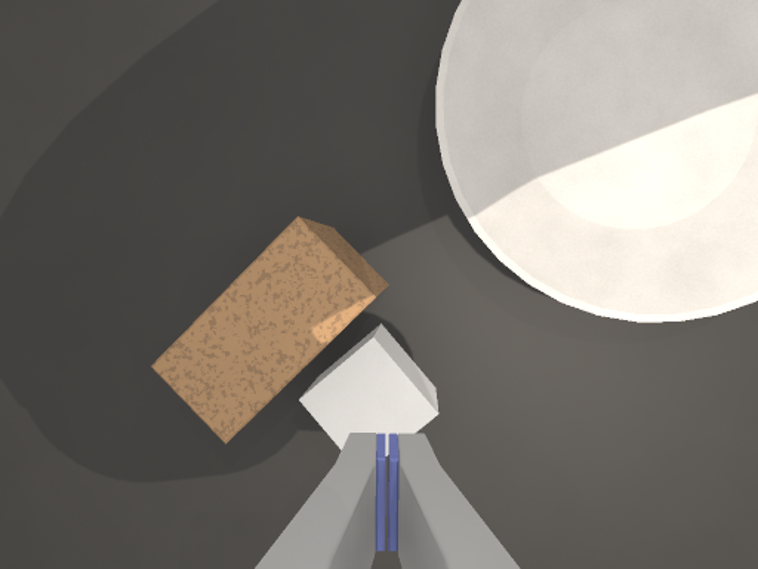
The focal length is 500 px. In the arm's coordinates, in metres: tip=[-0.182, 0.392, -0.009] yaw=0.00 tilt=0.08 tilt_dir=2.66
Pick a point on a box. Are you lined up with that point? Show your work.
Box: at (268, 325)
Spot straight below the gripper: (396, 411)
Gap right in the image ≈ -0.040 m
Gap up in the image ≈ 0.036 m
Image right, in the arm's axes = (cos(yaw), sin(yaw)) = (cos(0.00), sin(0.00)) = (1.000, 0.000)
Image up, in the arm's axes = (-sin(yaw), cos(yaw)) = (0.000, 1.000)
Move = gap right × image right + gap up × image up = -0.040 × (1.000, 0.000) + 0.036 × (0.000, 1.000) = (-0.040, 0.036) m
Target = tip + move = (-0.182, 0.392) + (-0.040, 0.036) = (-0.222, 0.428) m
Length of the move = √((-0.040)² + 0.036²) = 0.054 m
Lined up (within 0.02 m)? 0.054 ≥ 0.02, so no
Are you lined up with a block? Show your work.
Block: at (372, 391)
Spot straight below the gripper: (396, 411)
Gap right in the image ≈ -0.009 m
Gap up in the image ≈ 0.007 m
Image right, in the arm's axes = (cos(yaw), sin(yaw)) = (cos(0.00), sin(0.00)) = (1.000, 0.000)
Image up, in the arm's axes = (-sin(yaw), cos(yaw)) = (0.000, 1.000)
Move = gap right × image right + gap up × image up = -0.009 × (1.000, 0.000) + 0.007 × (0.000, 1.000) = (-0.009, 0.007) m
Target = tip + move = (-0.182, 0.392) + (-0.009, 0.007) = (-0.191, 0.399) m
Length of the move = √((-0.009)² + 0.007²) = 0.011 m
Lined up (within 0.02 m)? 0.011 < 0.02, so yes
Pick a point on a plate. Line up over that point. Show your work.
Plate: at (609, 148)
Spot straight below the gripper: (396, 411)
Gap right in the image ≈ 0.086 m
Gap up in the image ≈ 0.104 m
Image right, in the arm's axes = (cos(yaw), sin(yaw)) = (cos(0.00), sin(0.00)) = (1.000, 0.000)
Image up, in the arm's axes = (-sin(yaw), cos(yaw)) = (0.000, 1.000)
Move = gap right × image right + gap up × image up = 0.086 × (1.000, 0.000) + 0.104 × (0.000, 1.000) = (0.086, 0.104) m
Target = tip + move = (-0.182, 0.392) + (0.086, 0.104) = (-0.096, 0.496) m
Length of the move = √(0.086² + 0.104²) = 0.135 m
Already lined up (within 0.02 m)? 0.135 ≥ 0.02, so no
